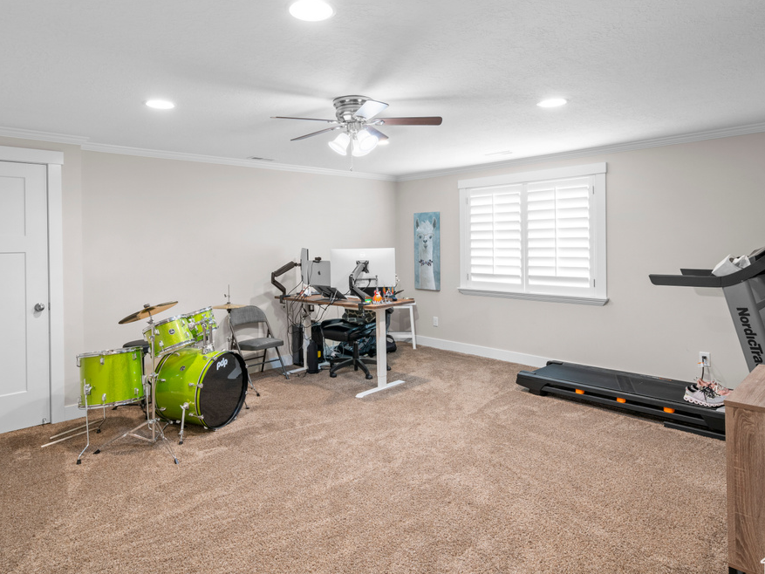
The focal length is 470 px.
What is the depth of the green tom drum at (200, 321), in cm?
374.0
